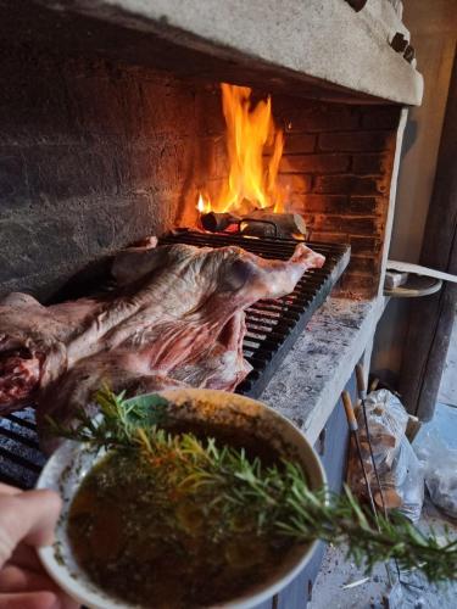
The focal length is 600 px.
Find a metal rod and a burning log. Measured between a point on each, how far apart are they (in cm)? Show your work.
Metal rod: at (357, 446), depth ≈ 186.2 cm
Burning log: at (256, 223), depth ≈ 193.0 cm
Offset across the image ≈ 76.8 cm
Depth offset = 193.0 − 186.2 = 6.8 cm
Distance = √(offset across the image² + depth offset²) = √(76.8² + 6.8²) = 77.1 cm
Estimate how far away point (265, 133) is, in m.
1.999
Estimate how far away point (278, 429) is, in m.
0.939
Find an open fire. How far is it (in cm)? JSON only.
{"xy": [250, 172], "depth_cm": 207.1}
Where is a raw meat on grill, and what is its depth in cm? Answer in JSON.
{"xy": [172, 323], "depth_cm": 137.5}
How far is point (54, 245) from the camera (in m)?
1.554
